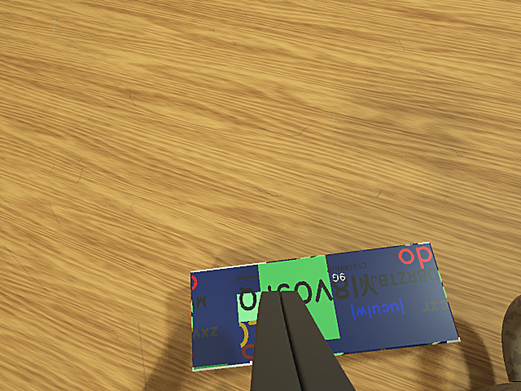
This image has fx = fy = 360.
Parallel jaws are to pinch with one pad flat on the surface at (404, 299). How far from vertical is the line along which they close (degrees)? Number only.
0
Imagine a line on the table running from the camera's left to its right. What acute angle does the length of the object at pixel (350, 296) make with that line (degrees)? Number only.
6
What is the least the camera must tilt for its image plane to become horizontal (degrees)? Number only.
24
